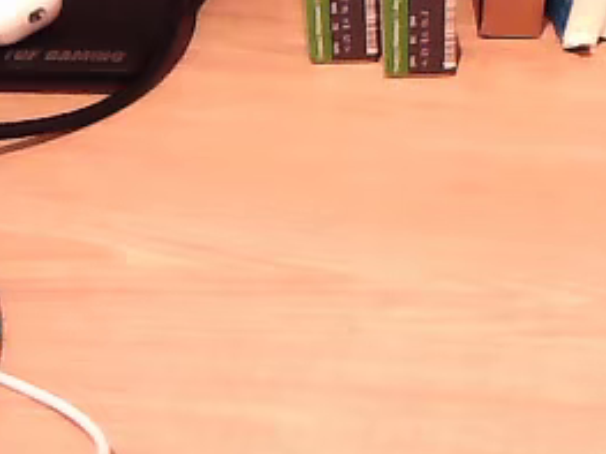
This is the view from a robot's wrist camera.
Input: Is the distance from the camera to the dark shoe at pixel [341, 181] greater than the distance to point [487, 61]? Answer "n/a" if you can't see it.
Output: n/a
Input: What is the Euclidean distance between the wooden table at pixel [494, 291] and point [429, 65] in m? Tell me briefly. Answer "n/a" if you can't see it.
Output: 0.150 meters
